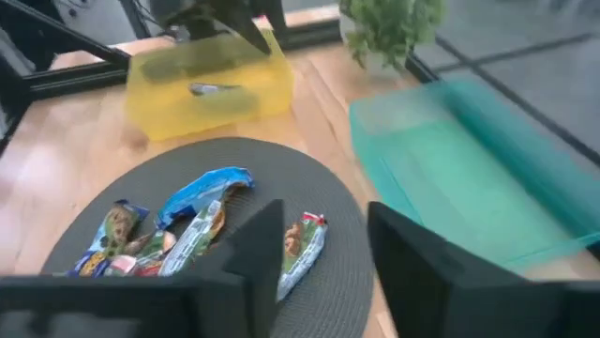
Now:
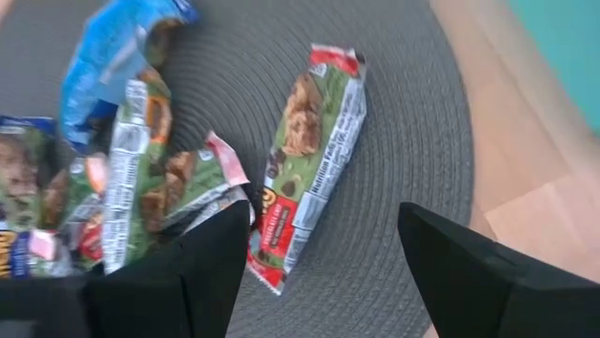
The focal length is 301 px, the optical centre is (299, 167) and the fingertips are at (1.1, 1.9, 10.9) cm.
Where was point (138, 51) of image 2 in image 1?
[222, 190]
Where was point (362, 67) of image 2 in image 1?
[325, 224]
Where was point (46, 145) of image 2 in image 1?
[136, 222]
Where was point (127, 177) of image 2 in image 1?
[192, 241]
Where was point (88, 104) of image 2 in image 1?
[183, 205]
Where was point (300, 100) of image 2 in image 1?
[293, 232]
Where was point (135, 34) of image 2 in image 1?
[225, 183]
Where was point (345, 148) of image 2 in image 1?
[309, 260]
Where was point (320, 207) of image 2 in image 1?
[289, 286]
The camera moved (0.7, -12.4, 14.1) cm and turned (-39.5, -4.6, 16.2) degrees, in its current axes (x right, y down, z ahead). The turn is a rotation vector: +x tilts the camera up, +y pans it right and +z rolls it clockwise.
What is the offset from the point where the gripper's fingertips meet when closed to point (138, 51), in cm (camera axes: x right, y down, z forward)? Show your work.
Same point in image 1: (222, 190)
Lens distortion: small
With the camera's turn undone = (222, 190) rotated by (39.5, 4.6, -16.2) degrees = (214, -16)
Shift in x = 214 - 138 = 76 px
Pixels from centre = 214 - 299 = -85 px
Depth = (focal length · move right - pixels from centre · move ahead) / shift = (301 · 0.7 - (-85) · 14.1) / 76 = (210.7 - (-1198.5)) / 76 = 1409.2 / 76 = 18.5 cm
Right of the camera ≈ -10.0 cm
Down from the camera ≈ -7.3 cm
From the fingertips = (right, down, depth) - fingertips = (-10.0, -7.3, 18.5) - (1.1, 1.9, 10.9) = (-11.1, -9.2, 7.6) cm
Between the fingers? no
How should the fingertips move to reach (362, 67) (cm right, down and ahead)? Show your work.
Same point in image 1: (325, 224)
Lens distortion: small
With the camera's turn undone = (325, 224) rotated by (39.5, 4.6, -16.2) degrees = (339, -12)
Shift in y = -12 - 67 = -79 px
Pixels from centre = -12 - 167 = -179 px
Depth = (focal length · move down - pixels from centre · move ahead) / shift = (301 · (-12.4) - (-179) · 14.1) / (-79) = (-3732.4 - (-2523.9)) / (-79) = -1208.5 / (-79) = 15.3 cm
Right of the camera = (x - centre x) · depth / focal length = (362 - 299) · 15.3 / 301 = 3.2 cm
Down from the camera = (y - centre y) · depth / focal length = (67 - 167) · 15.3 / 301 = -5.1 cm
From the fingertips = (right, down, depth) - fingertips = (3.2, -5.1, 15.3) - (1.1, 1.9, 10.9) = (2.1, -7.0, 4.4) cm
Between the fingers? no
